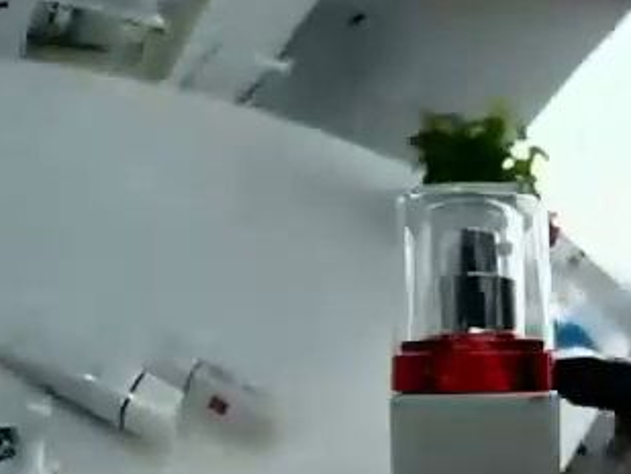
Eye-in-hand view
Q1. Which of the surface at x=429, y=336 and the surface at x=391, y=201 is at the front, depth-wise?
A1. The surface at x=429, y=336 is nearer the lens.

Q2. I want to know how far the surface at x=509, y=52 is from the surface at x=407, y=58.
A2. That's roughly 27.7 in.

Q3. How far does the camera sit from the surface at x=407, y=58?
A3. Around 110.6 in.

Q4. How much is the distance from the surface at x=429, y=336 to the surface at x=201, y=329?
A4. About 13.5 in.

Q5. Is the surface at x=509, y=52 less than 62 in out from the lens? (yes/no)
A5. No.

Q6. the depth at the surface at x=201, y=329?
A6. Close to 15.8 in.

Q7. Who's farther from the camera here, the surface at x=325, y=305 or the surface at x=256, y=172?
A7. My answer is the surface at x=256, y=172.

